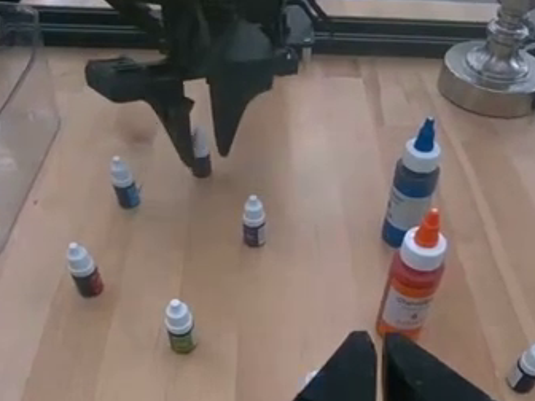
1. After rotating the photo 90 degrees clockwise, is the tiny white-capped bottle near (531, 369) higher or lower than the small dark bottle near (85, 271)?
lower
2. Would a robot that believes the tiny white-capped bottle near (531, 369) is further right than the small dark bottle near (85, 271) in this view be mistaken?
no
